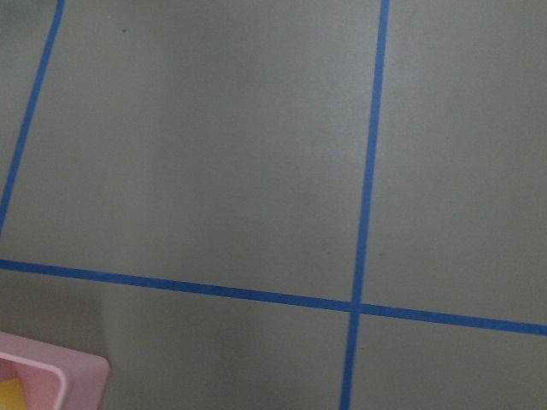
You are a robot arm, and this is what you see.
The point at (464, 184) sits 17 inches from the camera.
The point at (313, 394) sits 15 inches from the camera.
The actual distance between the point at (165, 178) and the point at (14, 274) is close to 7 inches.
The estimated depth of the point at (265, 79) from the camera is 18 inches.
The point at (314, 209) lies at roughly 17 inches from the camera.
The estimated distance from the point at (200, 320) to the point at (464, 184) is 12 inches.
